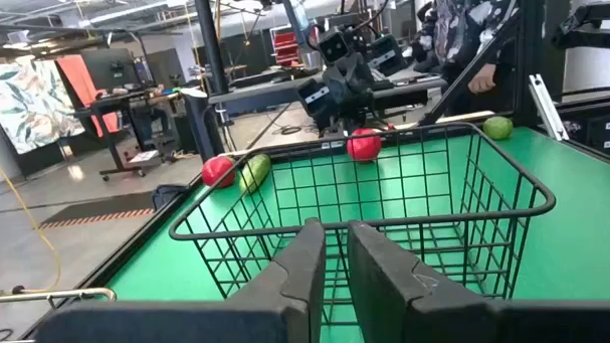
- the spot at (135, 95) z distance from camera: 386 cm
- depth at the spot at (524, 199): 43 cm
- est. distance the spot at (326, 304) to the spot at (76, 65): 481 cm
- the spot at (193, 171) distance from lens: 378 cm
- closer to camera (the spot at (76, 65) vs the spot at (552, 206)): The spot at (552, 206)
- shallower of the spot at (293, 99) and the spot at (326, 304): The spot at (326, 304)
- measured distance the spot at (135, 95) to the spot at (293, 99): 346 cm
